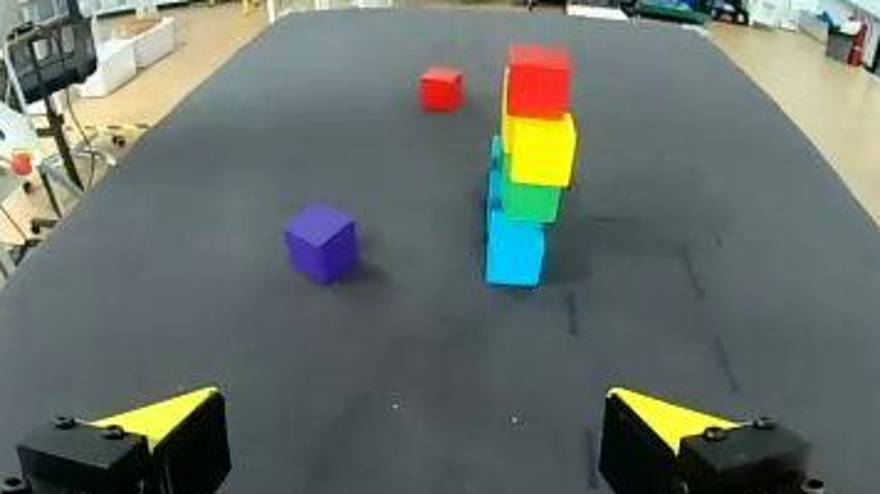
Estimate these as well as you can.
Carrying the blue cube at 512,263 to the small purple cube at 322,238 means a horizontal move to the left in the frame.
Which way the yellow cube at 547,144 moves to reach the small purple cube at 322,238, left or right in the image: left.
For the small purple cube at 322,238 to get to the green cube at 525,201, it must be dragged across the image to the right.
